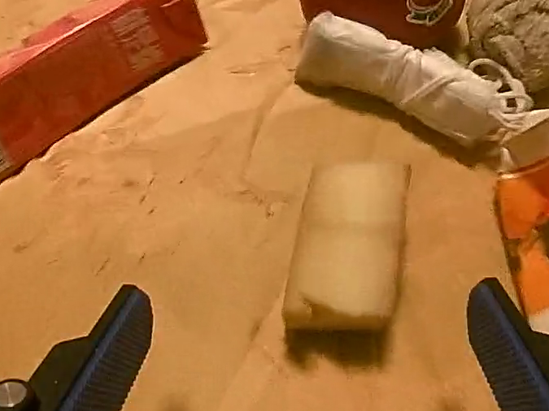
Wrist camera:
Which object is physically narrower, the pale cream block at pixel <351, 247> or the red carton at pixel <70, 77>? pale cream block
Toward the pale cream block at pixel <351, 247>, does the white knotted bag at pixel <397, 77> need to move up or down in the image? down
To reach the grey crumpled ball, which vertical direction in the picture must the pale cream block at pixel <351, 247> travel? up
